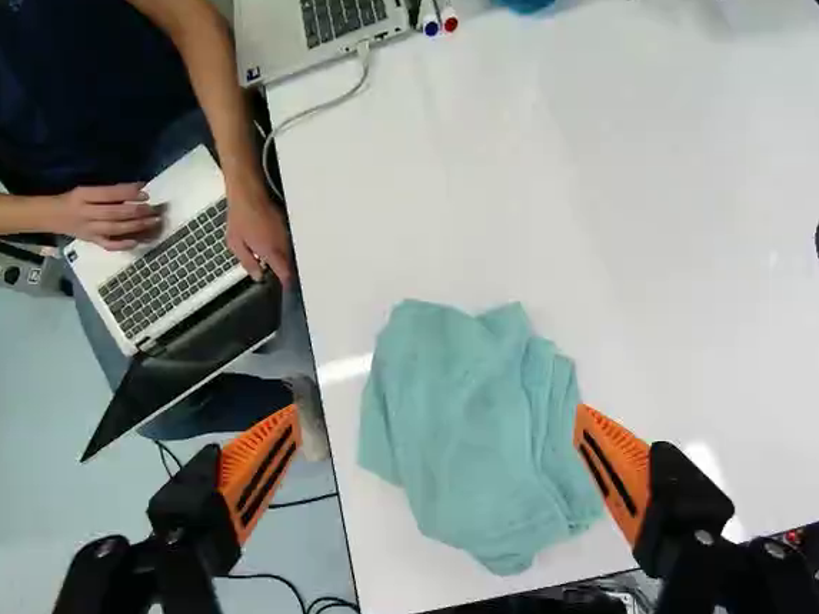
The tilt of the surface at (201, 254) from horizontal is 15 degrees.
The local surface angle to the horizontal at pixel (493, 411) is 28 degrees.
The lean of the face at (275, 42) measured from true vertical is 89 degrees.
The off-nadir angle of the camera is 21 degrees.
